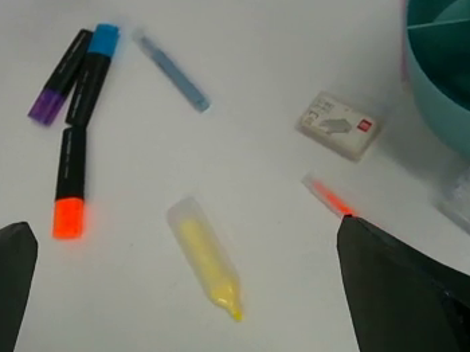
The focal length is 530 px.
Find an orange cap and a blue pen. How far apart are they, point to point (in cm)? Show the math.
Orange cap: pixel (69, 211), depth ≈ 45.9 cm
Blue pen: pixel (161, 58), depth ≈ 49.2 cm
Gap in the image plane ≈ 15.9 cm
Depth gap = 49.2 − 45.9 = 3.3 cm
Total distance = √(gap in the image plane² + depth gap²) = √(15.9² + 3.3²) = 16.2 cm
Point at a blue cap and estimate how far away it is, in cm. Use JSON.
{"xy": [108, 34], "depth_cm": 51.7}
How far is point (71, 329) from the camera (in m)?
0.43
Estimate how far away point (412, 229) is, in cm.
36.3
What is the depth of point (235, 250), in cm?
40.5
